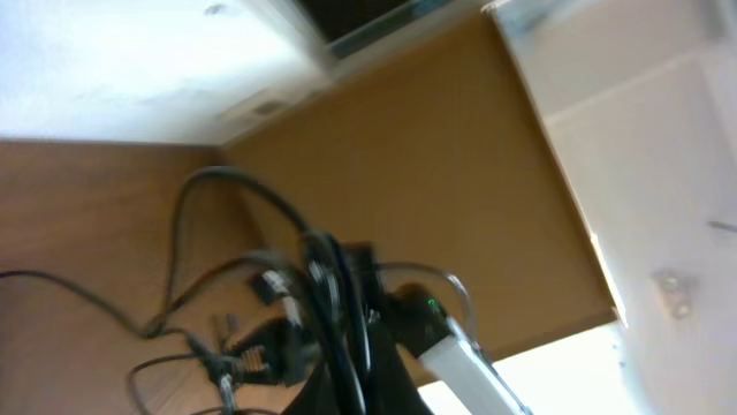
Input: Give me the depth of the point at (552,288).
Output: ~38.5 inches
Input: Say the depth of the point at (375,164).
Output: ~38.4 inches
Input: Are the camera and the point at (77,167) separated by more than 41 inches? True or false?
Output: False
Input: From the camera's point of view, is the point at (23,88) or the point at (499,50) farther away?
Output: The point at (499,50)
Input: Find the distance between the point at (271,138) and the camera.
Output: ~39.3 inches
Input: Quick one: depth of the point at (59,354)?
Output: ~16.4 inches
